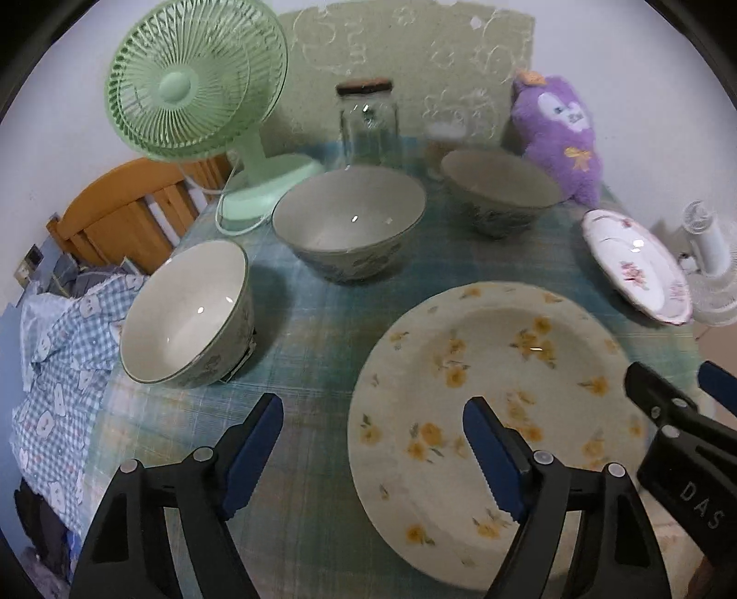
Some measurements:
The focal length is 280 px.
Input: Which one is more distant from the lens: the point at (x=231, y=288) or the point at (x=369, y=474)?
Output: the point at (x=231, y=288)
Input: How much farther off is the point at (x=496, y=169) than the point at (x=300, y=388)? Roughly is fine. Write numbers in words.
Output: two inches
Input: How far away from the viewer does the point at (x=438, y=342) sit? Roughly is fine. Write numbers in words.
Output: seven inches
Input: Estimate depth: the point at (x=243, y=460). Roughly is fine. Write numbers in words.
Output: three inches
